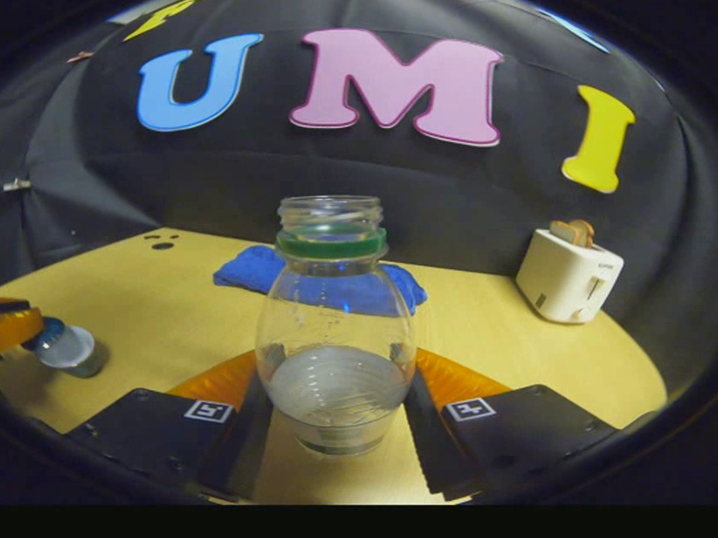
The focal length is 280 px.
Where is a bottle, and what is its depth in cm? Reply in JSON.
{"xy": [337, 340], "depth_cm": 9.0}
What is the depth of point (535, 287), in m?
0.446
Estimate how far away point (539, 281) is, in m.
0.435
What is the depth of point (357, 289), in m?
0.092
